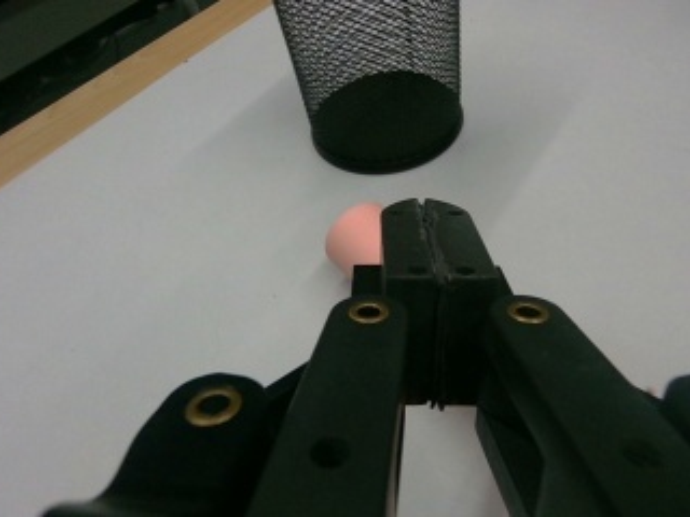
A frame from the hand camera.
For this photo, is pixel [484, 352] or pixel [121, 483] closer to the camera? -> pixel [121, 483]
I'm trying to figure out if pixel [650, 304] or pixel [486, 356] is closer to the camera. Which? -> pixel [486, 356]
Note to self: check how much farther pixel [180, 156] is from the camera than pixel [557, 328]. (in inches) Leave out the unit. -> 8.3
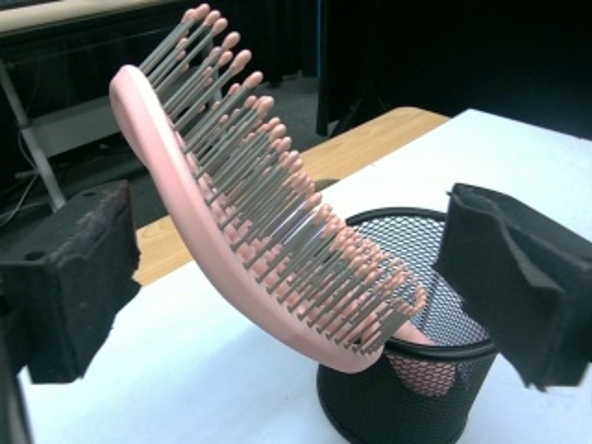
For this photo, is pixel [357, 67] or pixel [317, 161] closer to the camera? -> pixel [317, 161]
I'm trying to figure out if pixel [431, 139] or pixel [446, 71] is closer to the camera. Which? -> pixel [431, 139]
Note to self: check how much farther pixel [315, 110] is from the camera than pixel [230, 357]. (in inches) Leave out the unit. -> 71.5
